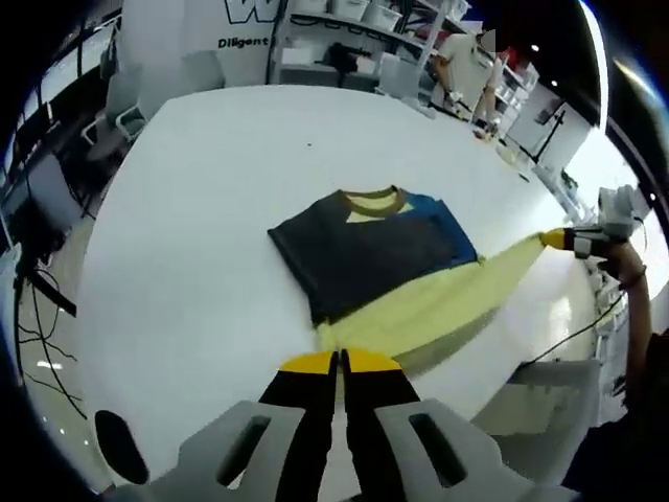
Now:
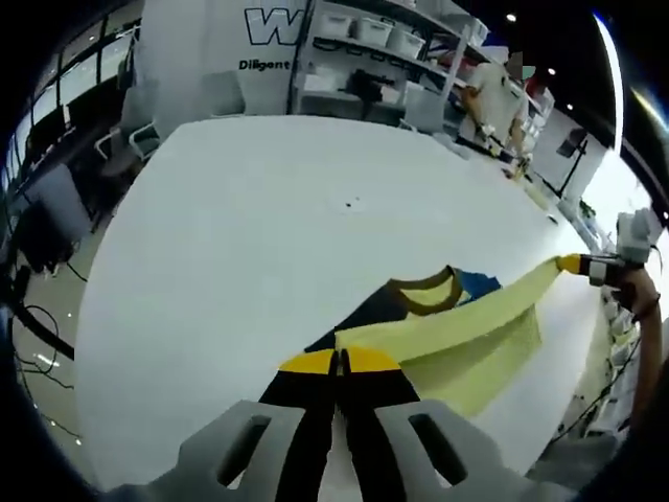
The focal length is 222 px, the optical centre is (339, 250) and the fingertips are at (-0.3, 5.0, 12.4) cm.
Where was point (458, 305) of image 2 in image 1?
[400, 214]
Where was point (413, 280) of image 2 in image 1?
[360, 192]
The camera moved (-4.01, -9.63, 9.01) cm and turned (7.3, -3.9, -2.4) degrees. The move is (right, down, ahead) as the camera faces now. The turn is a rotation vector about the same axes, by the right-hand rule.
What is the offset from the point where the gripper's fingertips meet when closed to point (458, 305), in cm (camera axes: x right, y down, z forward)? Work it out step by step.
Same point in image 1: (400, 214)
Lens distortion: too large to triangulate
Depth ≈ 28.9 cm
Right of the camera ≈ 17.6 cm
Down from the camera ≈ 8.2 cm
Offset = (right, down, depth) − fingertips = (17.6, 8.2, 28.9) − (-0.3, 5.0, 12.4) = (17.9, 3.2, 16.5) cm
Would the fingertips close on that exact spot? no
